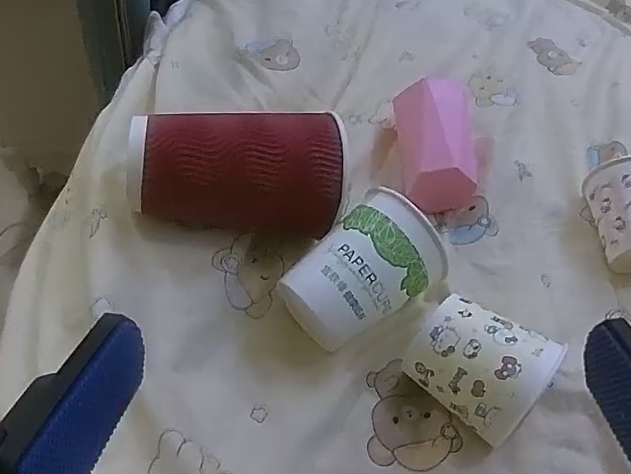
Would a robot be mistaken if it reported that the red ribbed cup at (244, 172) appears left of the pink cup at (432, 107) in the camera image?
no
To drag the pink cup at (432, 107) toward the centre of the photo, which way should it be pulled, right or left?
left
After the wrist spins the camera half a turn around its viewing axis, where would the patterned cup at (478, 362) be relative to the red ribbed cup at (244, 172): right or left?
left
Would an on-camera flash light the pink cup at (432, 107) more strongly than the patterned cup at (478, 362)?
no
